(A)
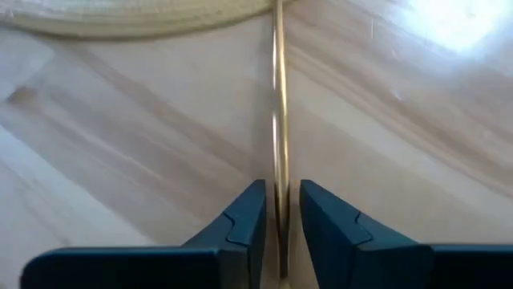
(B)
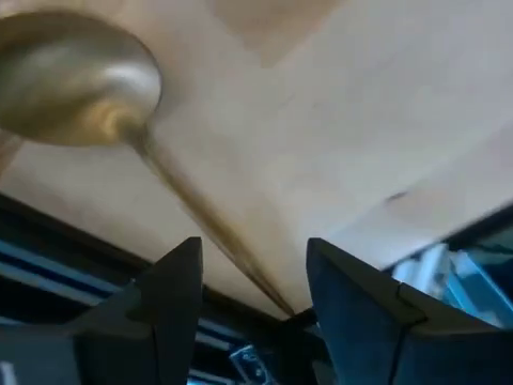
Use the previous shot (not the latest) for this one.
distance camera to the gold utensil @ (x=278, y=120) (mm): 128
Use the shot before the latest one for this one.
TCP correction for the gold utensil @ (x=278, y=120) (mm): left by 2, up by 22
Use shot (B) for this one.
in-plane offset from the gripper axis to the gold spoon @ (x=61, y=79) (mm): left by 63, up by 53
